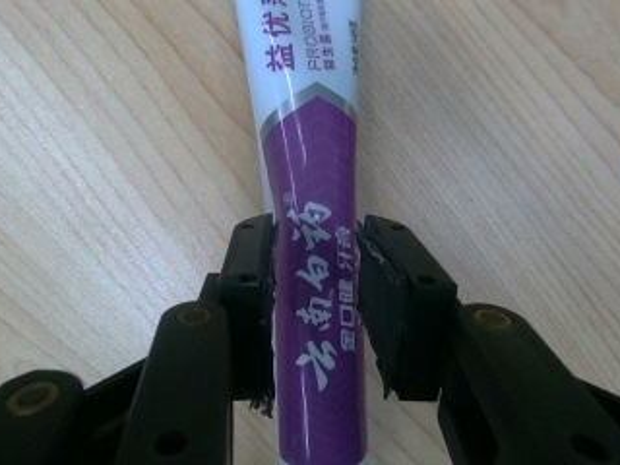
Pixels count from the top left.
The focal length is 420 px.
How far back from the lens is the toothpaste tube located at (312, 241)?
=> about 114 mm
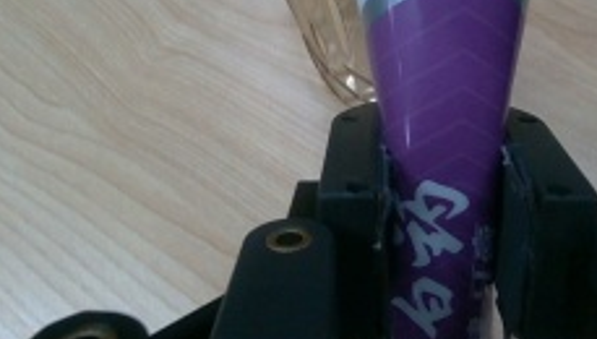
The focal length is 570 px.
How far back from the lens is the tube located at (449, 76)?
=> about 79 mm
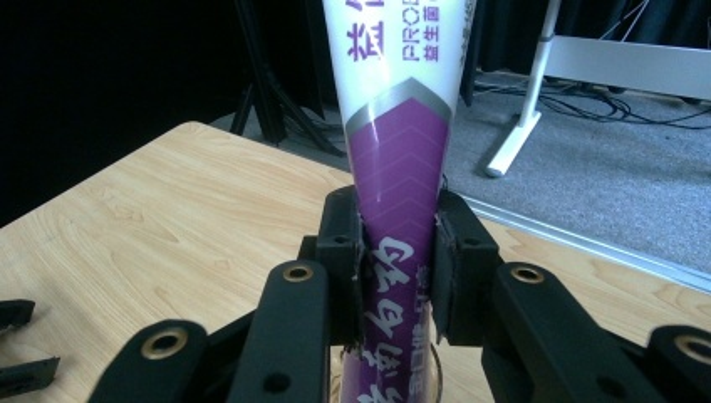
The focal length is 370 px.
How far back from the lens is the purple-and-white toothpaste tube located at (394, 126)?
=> about 80 mm
